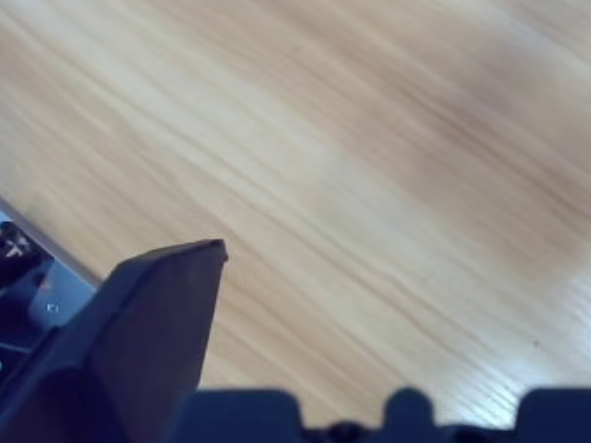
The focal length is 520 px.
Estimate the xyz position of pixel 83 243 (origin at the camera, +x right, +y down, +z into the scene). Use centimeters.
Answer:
(-11.6, 1.3, 32.3)

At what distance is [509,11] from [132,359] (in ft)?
0.689

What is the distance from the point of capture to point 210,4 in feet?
0.929

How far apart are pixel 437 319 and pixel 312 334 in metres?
0.065

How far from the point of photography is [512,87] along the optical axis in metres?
0.220

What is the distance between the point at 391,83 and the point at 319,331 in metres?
0.125

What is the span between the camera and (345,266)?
25.6 cm

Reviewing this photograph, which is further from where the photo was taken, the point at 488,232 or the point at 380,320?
the point at 380,320

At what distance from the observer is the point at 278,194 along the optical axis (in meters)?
0.270

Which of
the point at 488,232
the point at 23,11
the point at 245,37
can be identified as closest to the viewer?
the point at 488,232

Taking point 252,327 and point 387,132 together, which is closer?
point 387,132

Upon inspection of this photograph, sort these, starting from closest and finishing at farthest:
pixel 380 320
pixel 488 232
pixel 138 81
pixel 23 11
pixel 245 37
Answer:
pixel 488 232 < pixel 380 320 < pixel 245 37 < pixel 138 81 < pixel 23 11

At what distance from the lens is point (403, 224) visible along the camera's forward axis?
24.3 cm

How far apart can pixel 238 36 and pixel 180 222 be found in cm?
9.9

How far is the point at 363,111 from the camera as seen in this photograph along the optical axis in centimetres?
25.0

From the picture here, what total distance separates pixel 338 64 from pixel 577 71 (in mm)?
108

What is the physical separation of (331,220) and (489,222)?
0.251ft

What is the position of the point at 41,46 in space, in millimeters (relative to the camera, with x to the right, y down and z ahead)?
(-136, -95, 329)

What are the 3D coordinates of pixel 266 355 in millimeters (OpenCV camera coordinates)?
(-15, 70, 276)

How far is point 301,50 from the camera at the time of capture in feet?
0.862

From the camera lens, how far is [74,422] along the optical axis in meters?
0.081

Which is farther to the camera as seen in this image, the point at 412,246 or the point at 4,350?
the point at 4,350

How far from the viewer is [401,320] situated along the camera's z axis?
244 millimetres
